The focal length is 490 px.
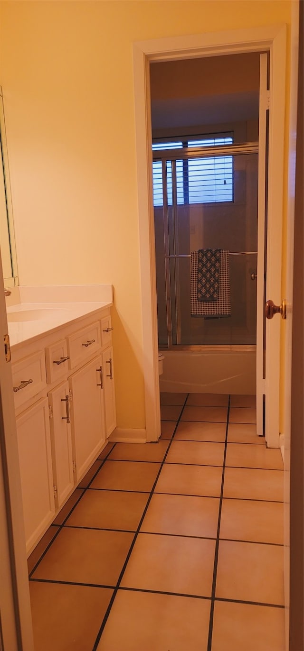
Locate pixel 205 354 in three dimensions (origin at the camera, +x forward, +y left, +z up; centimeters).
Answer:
(377, -41, -23)

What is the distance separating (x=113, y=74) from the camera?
8.54 ft

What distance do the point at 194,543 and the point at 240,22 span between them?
2469 millimetres

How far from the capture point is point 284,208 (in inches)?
100

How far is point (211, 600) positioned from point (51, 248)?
6.51ft

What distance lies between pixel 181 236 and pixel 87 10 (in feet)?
6.25

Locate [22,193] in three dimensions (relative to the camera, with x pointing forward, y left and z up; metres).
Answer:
(2.79, 0.74, 0.76)

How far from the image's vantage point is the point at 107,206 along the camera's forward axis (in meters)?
2.73

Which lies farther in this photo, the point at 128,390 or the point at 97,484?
the point at 128,390

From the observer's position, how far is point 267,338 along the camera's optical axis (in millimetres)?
2693

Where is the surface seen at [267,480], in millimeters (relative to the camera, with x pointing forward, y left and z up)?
(2375, -565, -759)

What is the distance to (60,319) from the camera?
2.15 m

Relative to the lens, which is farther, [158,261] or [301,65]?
[158,261]

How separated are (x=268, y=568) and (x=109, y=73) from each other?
97.4 inches

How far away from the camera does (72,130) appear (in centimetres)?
269

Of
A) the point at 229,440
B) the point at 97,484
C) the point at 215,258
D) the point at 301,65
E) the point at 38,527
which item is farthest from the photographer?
the point at 215,258

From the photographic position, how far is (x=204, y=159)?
13.0 ft

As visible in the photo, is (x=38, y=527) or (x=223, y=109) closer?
(x=38, y=527)

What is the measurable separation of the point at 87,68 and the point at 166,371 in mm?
2195

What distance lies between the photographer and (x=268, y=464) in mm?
2543

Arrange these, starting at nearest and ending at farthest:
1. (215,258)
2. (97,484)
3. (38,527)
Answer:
(38,527) → (97,484) → (215,258)

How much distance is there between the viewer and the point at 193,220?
416 centimetres

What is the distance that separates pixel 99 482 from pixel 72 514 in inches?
11.6
